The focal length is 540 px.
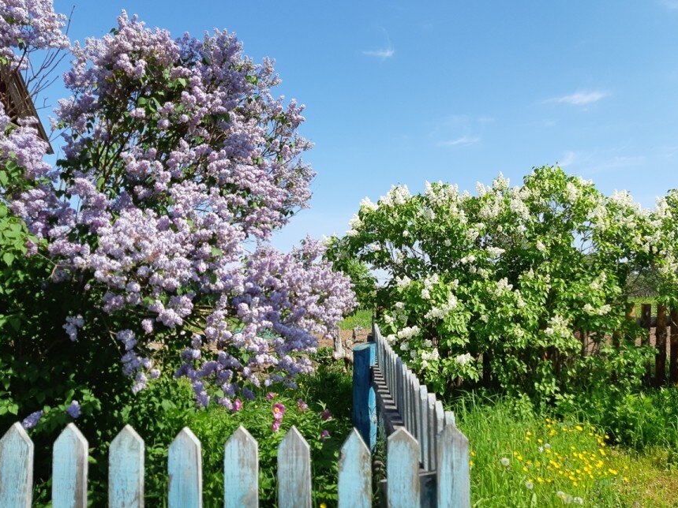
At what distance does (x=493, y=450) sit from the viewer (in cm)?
451

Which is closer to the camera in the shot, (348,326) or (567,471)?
(567,471)

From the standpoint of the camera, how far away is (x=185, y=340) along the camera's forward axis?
3.35 metres

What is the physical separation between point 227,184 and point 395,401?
6.29ft

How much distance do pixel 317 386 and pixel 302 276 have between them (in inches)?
168

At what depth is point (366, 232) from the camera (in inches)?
286

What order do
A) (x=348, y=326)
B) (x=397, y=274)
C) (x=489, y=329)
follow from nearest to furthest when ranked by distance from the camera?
(x=489, y=329) → (x=397, y=274) → (x=348, y=326)

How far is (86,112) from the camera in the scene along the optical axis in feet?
12.0

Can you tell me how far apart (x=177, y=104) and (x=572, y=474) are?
405cm

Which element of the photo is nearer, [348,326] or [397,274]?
[397,274]

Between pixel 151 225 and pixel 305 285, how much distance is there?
1097 millimetres

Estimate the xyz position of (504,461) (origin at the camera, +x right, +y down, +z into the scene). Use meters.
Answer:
(1.22, 1.52, 3.99)

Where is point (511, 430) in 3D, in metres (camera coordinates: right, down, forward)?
(1.60, 1.64, 5.04)

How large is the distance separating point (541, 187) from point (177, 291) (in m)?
5.40

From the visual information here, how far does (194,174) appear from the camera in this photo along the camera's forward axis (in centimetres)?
383

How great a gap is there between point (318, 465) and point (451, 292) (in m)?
2.97

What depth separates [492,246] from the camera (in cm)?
684

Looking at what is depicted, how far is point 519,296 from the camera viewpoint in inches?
235

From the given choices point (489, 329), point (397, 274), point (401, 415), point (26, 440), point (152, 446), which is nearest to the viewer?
point (26, 440)

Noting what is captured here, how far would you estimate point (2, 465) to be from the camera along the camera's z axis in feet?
6.67

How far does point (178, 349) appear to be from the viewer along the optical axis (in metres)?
3.33

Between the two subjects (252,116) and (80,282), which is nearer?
(80,282)

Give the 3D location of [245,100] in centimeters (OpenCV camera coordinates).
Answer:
(-76, -125, 441)
